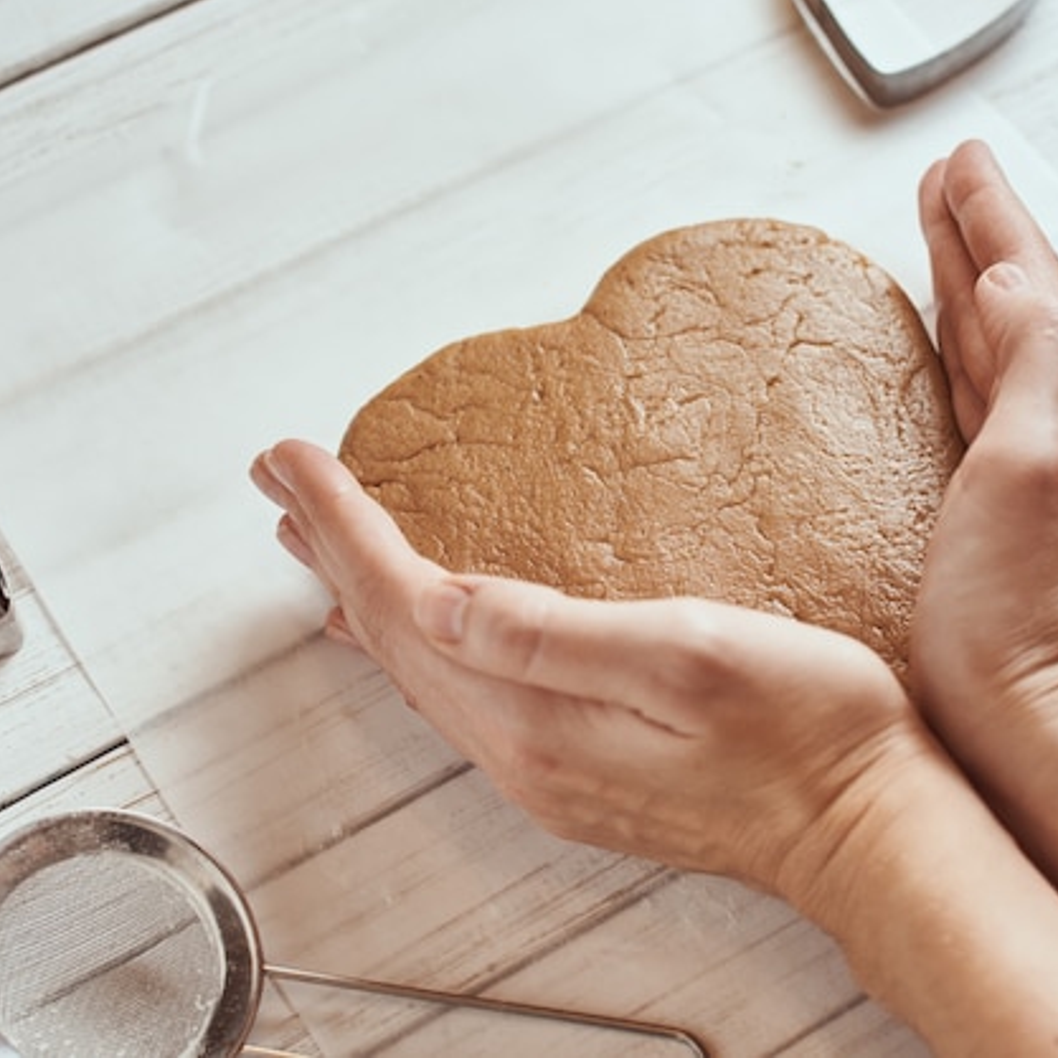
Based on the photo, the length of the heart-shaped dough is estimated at 16.5 centimeters.
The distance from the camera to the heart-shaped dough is 68.0 centimeters.
